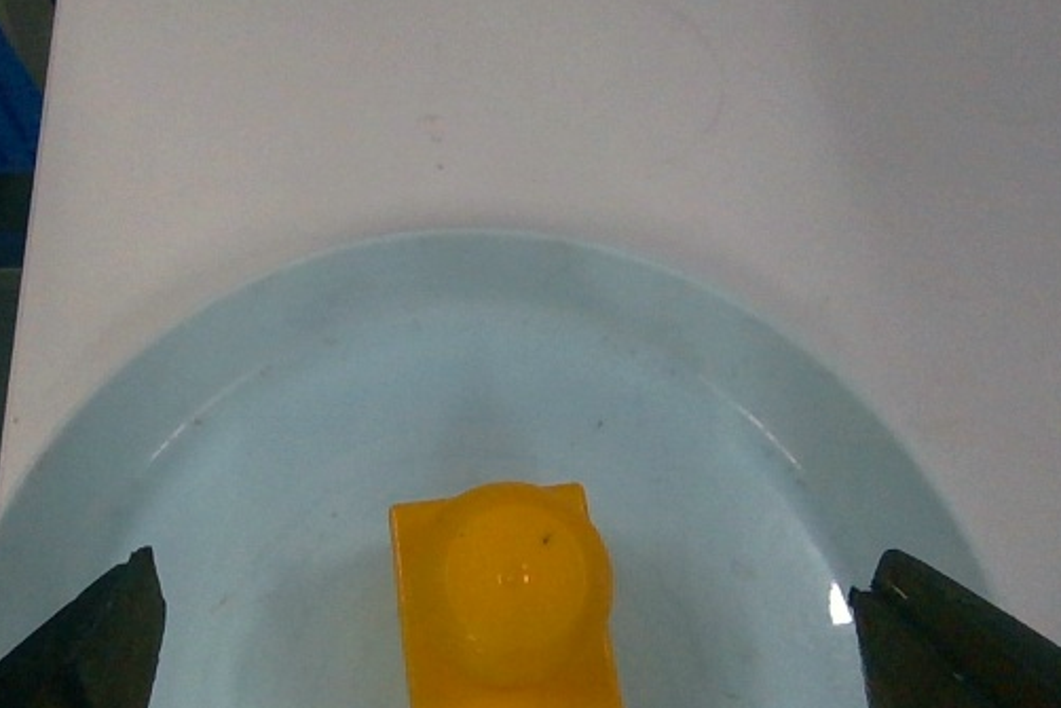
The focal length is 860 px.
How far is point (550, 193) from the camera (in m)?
0.193
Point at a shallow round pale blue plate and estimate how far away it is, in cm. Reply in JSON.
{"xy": [246, 491], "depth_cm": 16.6}
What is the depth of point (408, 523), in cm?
12.4
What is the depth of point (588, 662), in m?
0.111
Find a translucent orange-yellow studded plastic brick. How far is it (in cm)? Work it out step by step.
Location: (525, 702)
Opposite edges: (411, 707), (617, 682)
Size in pixels = √((617 - 411)² + (707 - 682)²) = 208 px
Real size ≈ 2.8 cm
Depth = focal length · real size / size in pixels = 860 · 2.8 / 208 = 11.6 cm
